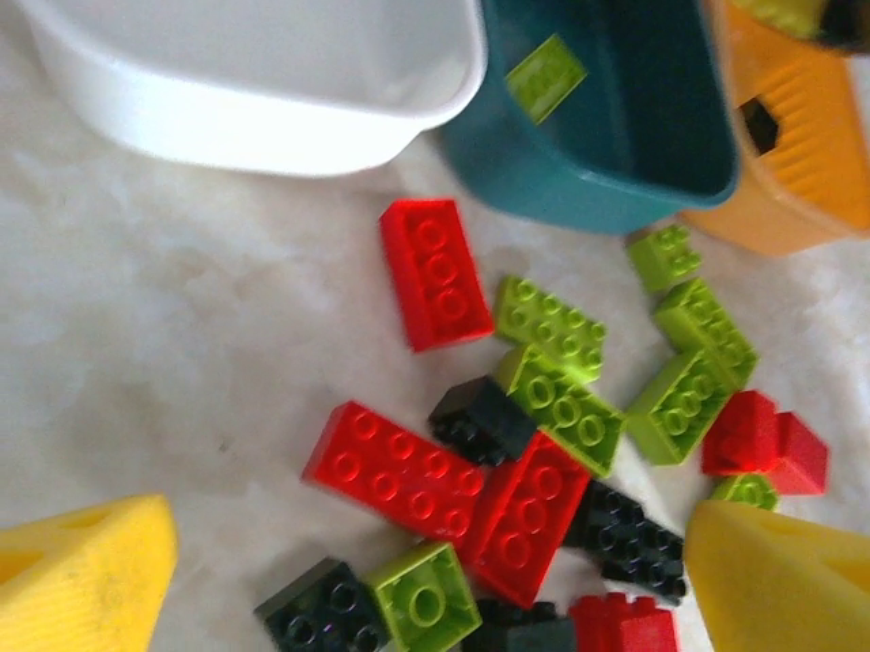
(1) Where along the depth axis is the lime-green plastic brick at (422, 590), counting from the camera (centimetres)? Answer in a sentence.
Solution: In camera coordinates, the lime-green plastic brick at (422, 590) has a depth of 18.7 centimetres.
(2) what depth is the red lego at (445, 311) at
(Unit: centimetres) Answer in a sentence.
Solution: The estimated depth of the red lego at (445, 311) from the camera is 22.3 centimetres.
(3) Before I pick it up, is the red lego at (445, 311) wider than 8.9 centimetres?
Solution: Nope
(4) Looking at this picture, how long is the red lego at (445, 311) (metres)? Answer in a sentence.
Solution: The longest visible dimension of the red lego at (445, 311) is 0.065 metres.
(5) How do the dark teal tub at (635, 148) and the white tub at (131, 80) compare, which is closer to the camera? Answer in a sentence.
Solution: Comparing how far the dark teal tub at (635, 148) and the white tub at (131, 80) are from the camera, the nearer is the white tub.
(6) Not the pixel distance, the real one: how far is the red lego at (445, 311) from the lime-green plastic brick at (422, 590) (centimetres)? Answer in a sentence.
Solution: The direct distance between the red lego at (445, 311) and the lime-green plastic brick at (422, 590) works out to 10.6 centimetres.
